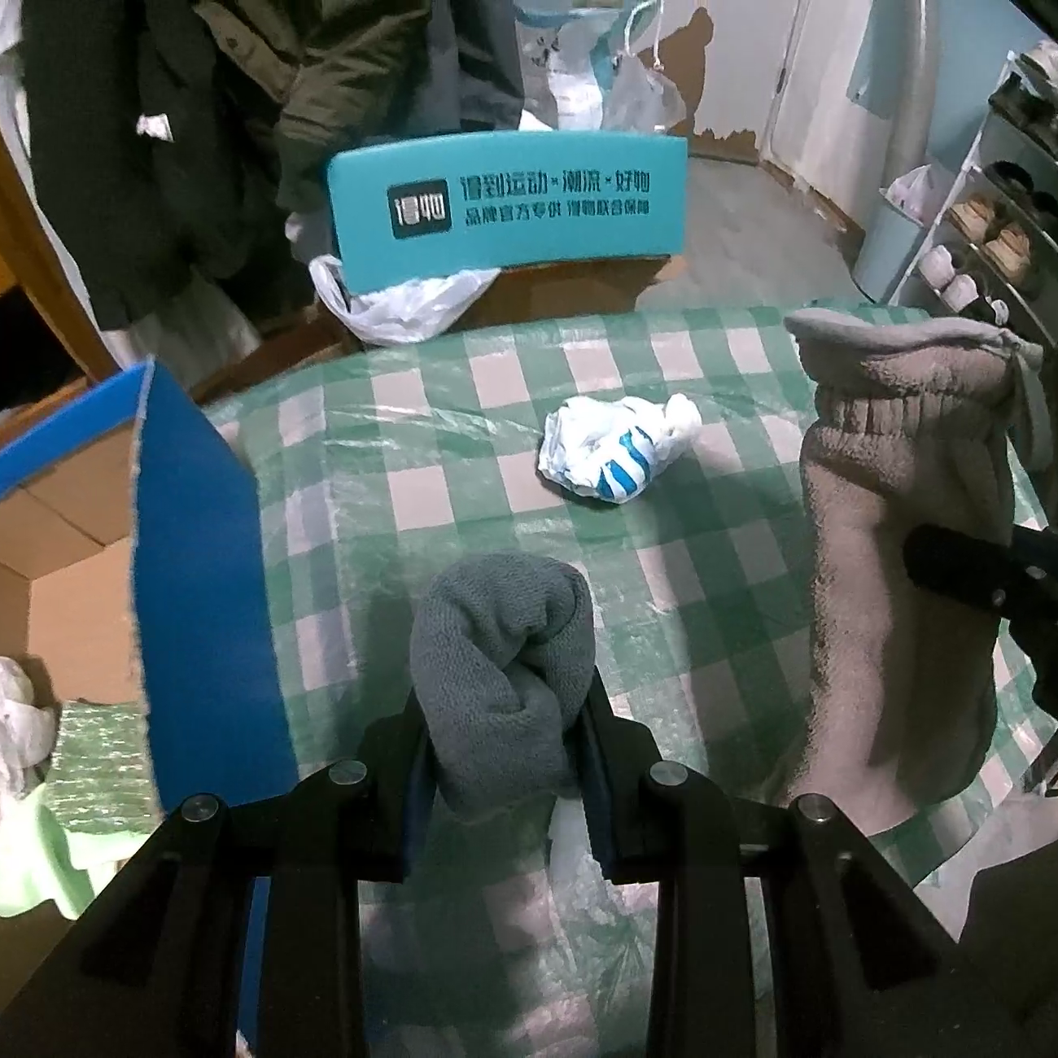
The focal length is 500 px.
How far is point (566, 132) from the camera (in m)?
0.325
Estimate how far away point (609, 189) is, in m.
0.371
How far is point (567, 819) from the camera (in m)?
0.189
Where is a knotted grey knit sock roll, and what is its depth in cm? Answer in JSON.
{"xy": [504, 652], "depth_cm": 9.1}
